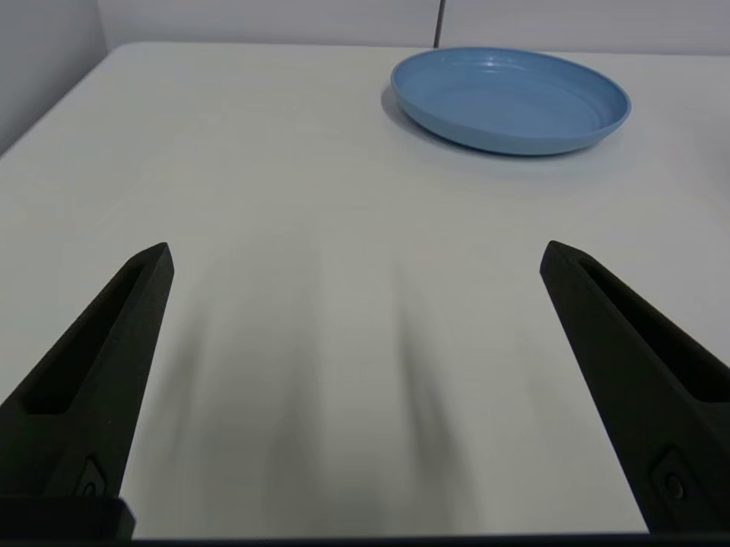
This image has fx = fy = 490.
<question>What's the range from the camera to the plate @ (509, 99) in cm? Number only.</question>
<answer>47.4</answer>
<question>From the camera, how far is the spot at pixel (138, 281) in cm? Number only.</question>
<answer>10.0</answer>
<question>Checking: how far is the spot at pixel (324, 139) from my camera right now in cm? Number only.</question>
<answer>39.9</answer>
<question>Tell me which of the spot at pixel (372, 172) and the spot at pixel (614, 64) is more distant from the lens.</question>
<answer>spot at pixel (614, 64)</answer>
<question>From where this photo was taken, how far away is the spot at pixel (2, 523) in cm? Number only.</question>
<answer>5.3</answer>
<question>What distance separates the spot at pixel (122, 26) from the camera in cm? Number only.</question>
<answer>56.9</answer>
<question>Estimate the camera's range to the spot at pixel (554, 343). I need it in cm. Number only.</question>
<answer>24.9</answer>
